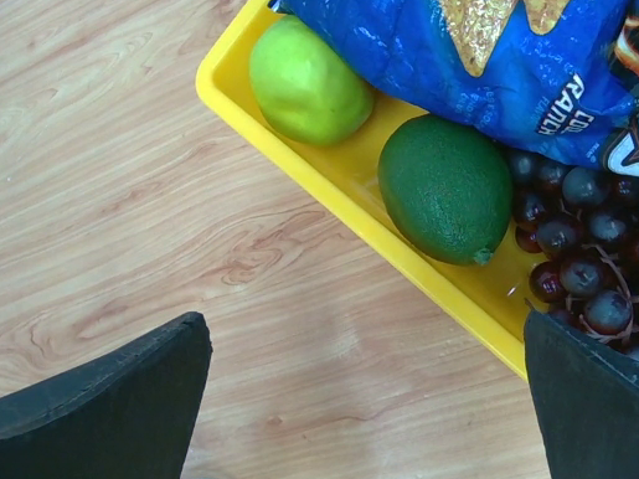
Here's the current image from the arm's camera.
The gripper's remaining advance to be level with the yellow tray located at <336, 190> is 5 inches.
